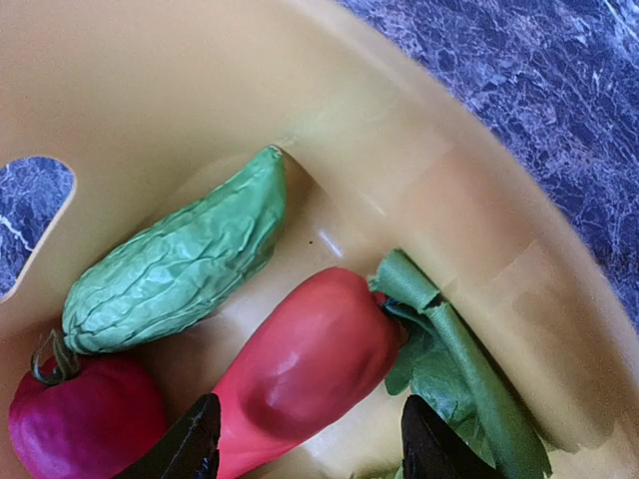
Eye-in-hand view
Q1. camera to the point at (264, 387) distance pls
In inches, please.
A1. 3.9 in.

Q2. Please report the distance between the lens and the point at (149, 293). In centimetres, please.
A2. 10.7 cm.

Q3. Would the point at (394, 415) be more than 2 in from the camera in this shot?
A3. Yes.

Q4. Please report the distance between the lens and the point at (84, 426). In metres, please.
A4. 0.092 m.

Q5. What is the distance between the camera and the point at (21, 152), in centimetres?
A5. 6.8 cm.

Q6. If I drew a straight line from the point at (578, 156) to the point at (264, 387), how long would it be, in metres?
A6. 0.157 m.

